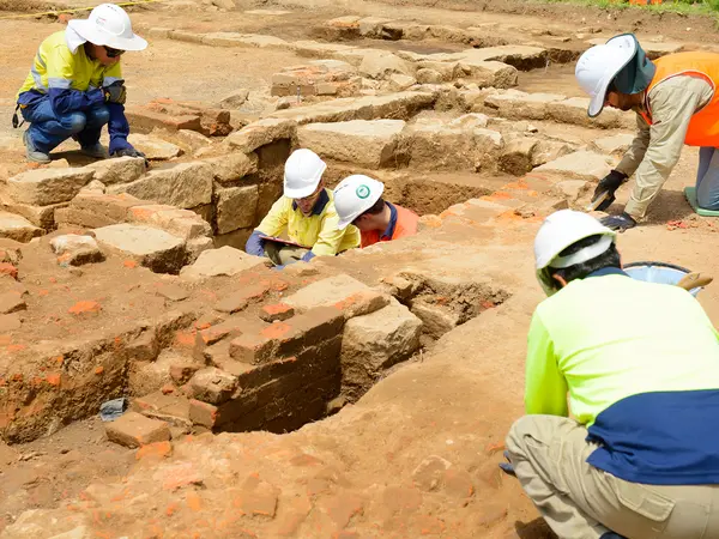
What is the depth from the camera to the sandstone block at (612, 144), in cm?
803.1
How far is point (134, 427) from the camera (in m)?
3.869
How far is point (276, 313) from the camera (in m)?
4.508
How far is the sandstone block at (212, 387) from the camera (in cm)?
400.4
